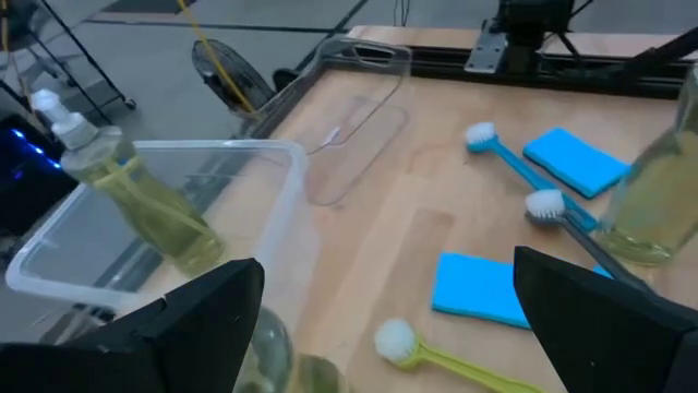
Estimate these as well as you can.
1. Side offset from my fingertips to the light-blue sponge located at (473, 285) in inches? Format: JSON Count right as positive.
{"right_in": 4.5}
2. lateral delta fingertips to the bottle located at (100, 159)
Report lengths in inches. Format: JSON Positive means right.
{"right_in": -9.6}
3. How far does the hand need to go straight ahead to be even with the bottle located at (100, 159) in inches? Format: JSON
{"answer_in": 8.6}
